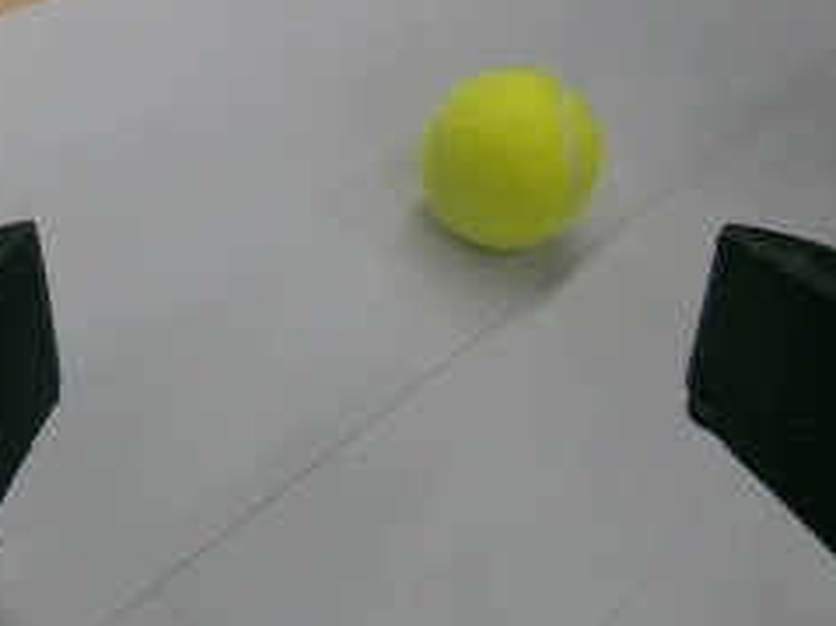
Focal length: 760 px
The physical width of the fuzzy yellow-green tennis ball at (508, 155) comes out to 62 mm.
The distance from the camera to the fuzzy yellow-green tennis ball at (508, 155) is 262 mm.
